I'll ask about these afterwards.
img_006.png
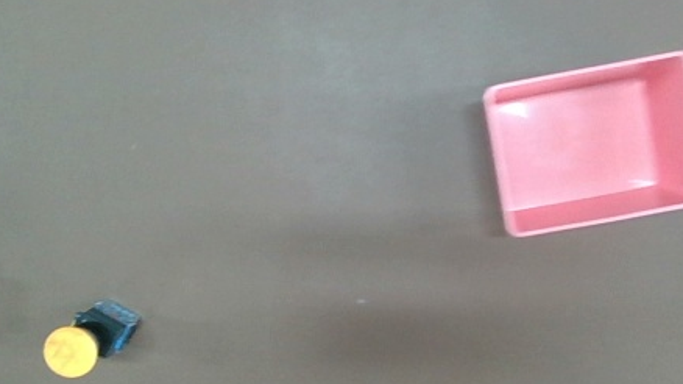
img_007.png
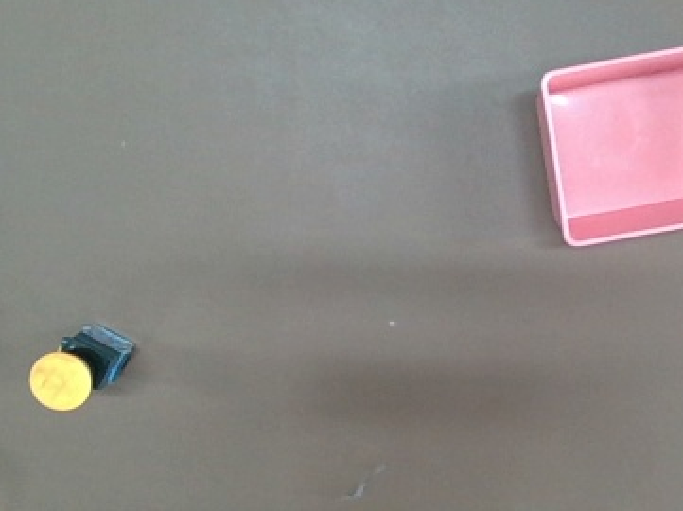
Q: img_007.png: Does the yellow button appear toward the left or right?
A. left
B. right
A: A
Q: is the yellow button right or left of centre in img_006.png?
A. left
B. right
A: A
